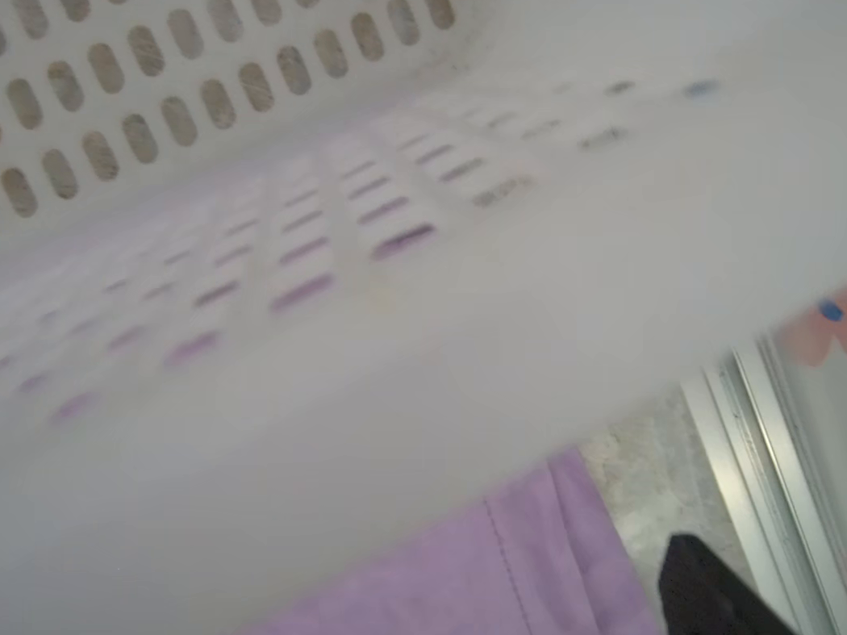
> Turn this picture through a half turn: is the white perforated basket near column 118, row 22 then on the left or right of it?
(1) left
(2) right
(2) right
> Of the two upright gridlines in a rule-of-thirds overlay, which one, right or left, is more distant from the white perforated basket near column 118, row 22?
(1) left
(2) right
(2) right
